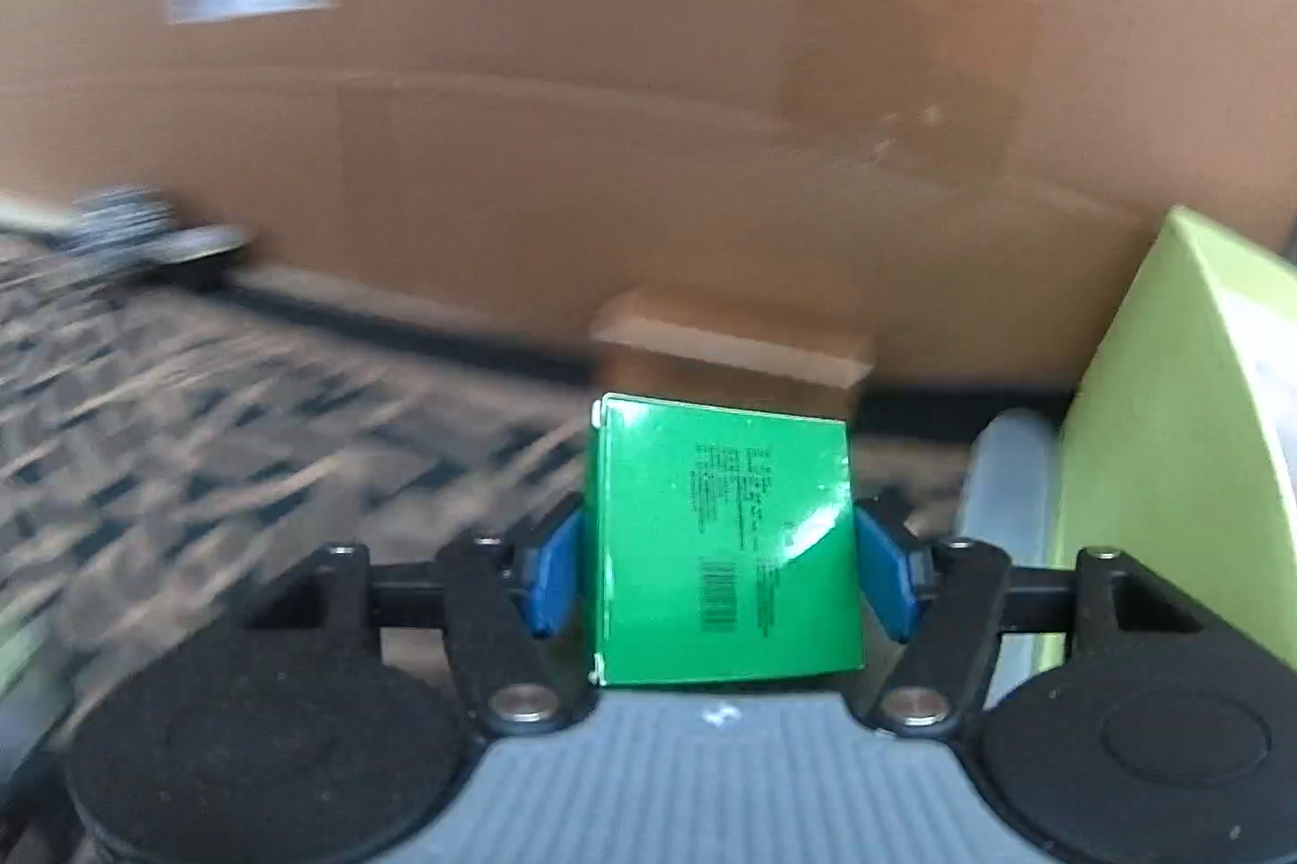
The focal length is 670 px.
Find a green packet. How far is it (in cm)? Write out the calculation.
Position in the image: (719, 518)
Opposite edges: (715, 408), (727, 680)
Apparent size = sqrt((727 - 715)^2 + (680 - 408)^2) = 272 px
Physical size ≈ 5.1 cm
Depth = focal length * physical size / apparent size = 670 * 5.1 / 272 = 12.6 cm
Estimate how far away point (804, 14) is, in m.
0.17
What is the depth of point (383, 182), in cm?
21.6
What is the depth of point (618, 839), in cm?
4.4
